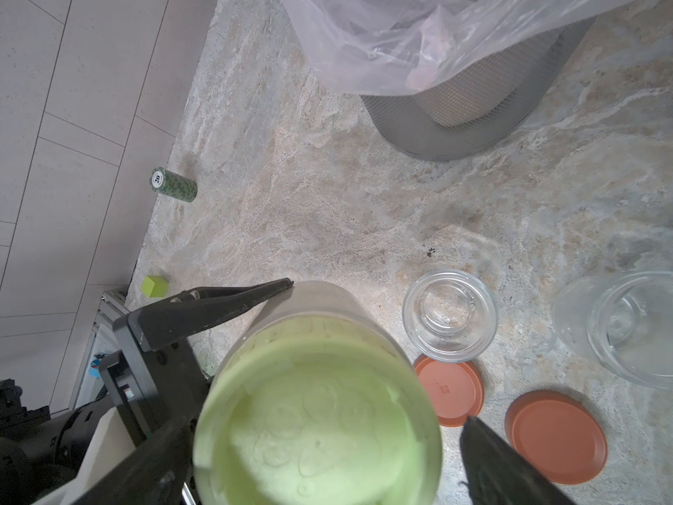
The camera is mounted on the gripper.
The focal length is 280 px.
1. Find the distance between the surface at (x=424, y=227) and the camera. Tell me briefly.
Roughly 0.381 meters.
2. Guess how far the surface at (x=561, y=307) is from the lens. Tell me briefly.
0.321 meters from the camera.
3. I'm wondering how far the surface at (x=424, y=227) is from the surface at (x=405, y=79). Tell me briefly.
Roughly 0.228 meters in a straight line.
